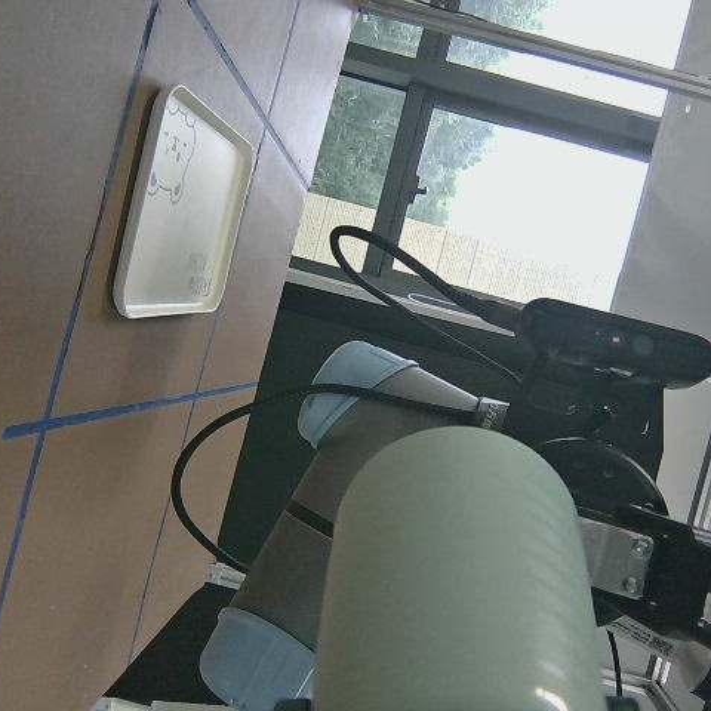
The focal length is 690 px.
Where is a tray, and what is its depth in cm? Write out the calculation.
Pixel: (194, 169)
Edge pixels: (162, 314), (209, 108)
Size in pixels = sqrt((209 - 162)**2 + (314 - 108)**2) = 211 px
True size ~ 22.2 cm
Depth = focal length * true size / size in pixels = 690 * 22.2 / 211 = 72.6 cm
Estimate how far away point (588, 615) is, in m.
0.14
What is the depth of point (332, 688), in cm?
11.8
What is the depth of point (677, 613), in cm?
23.7
